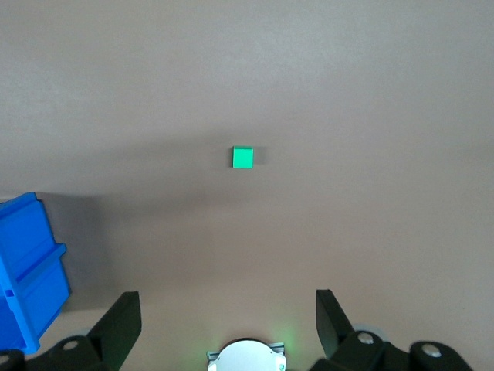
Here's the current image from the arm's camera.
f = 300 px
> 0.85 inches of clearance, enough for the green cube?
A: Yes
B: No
B
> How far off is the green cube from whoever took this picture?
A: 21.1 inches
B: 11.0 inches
A
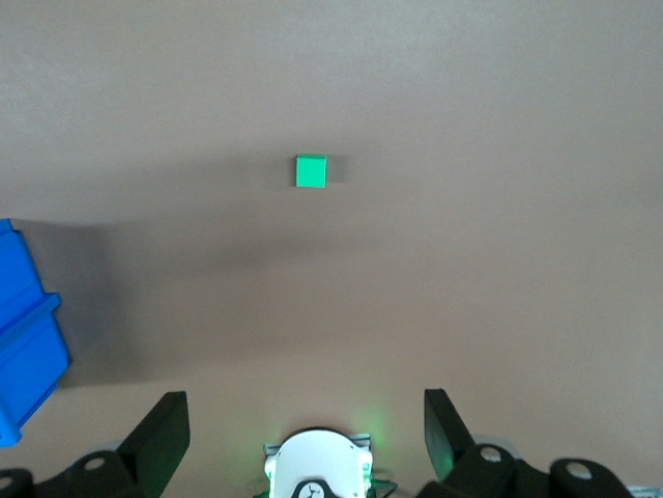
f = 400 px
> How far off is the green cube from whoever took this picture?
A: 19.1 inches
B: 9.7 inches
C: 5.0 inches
A
